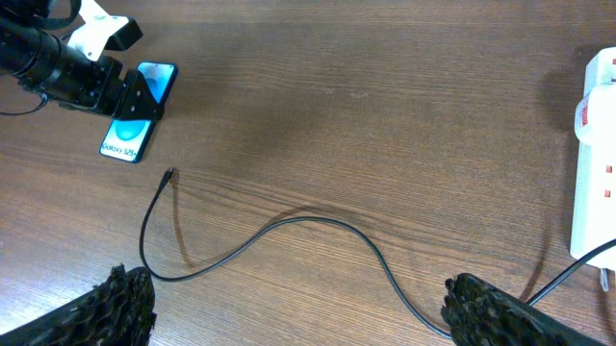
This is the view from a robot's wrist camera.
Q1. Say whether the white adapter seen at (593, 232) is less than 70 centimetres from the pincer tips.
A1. Yes.

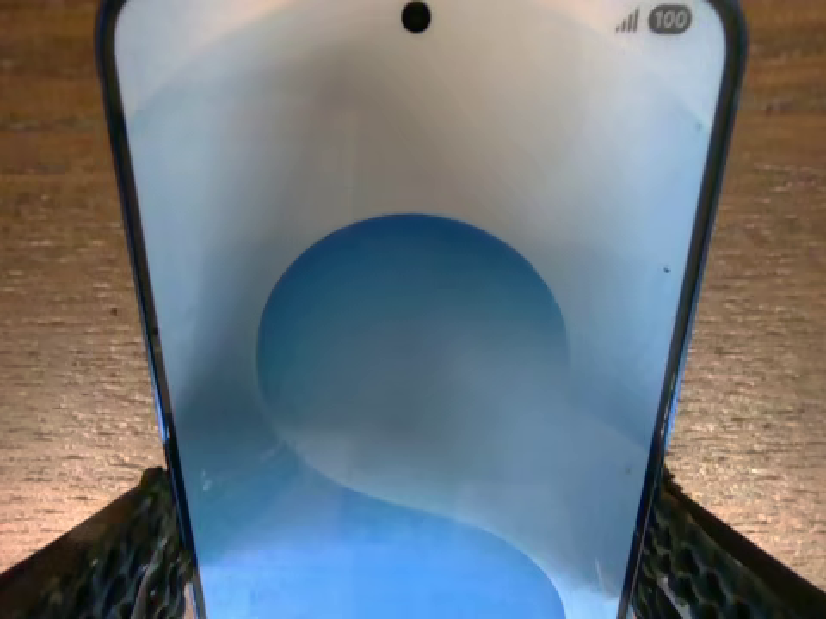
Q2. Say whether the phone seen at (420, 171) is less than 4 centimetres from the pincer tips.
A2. No.

